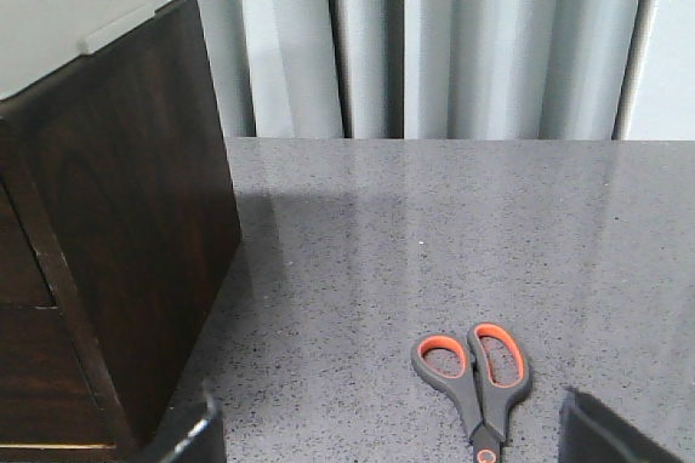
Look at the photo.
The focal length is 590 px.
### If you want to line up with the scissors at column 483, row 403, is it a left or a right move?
right

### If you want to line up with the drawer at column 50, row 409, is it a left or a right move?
left

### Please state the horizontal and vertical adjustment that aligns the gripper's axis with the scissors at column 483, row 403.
5.8 cm to the right, 13.0 cm down

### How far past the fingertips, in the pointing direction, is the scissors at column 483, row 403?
approx. 21.7 cm

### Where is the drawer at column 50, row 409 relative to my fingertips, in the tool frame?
18.1 cm to the left, 10.6 cm down, 17.8 cm forward

